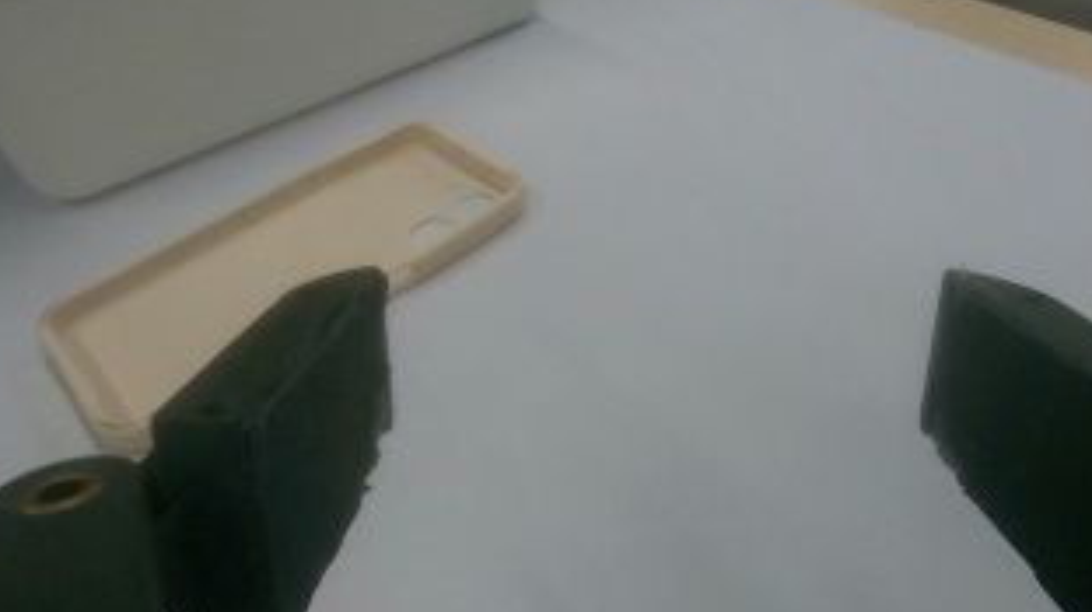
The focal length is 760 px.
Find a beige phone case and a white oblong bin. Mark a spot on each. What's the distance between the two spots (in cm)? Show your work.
Beige phone case: at (393, 211), depth ≈ 30.9 cm
White oblong bin: at (141, 12), depth ≈ 29.8 cm
Difference across the image ≈ 12.5 cm
Depth difference = 30.9 - 29.8 = 1.1 cm
Total distance = √(difference across the image² + depth difference²) = √(12.5² + 1.1²) = 12.5 cm
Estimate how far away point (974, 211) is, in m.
0.291
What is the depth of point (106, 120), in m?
0.312
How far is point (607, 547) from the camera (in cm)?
20.1
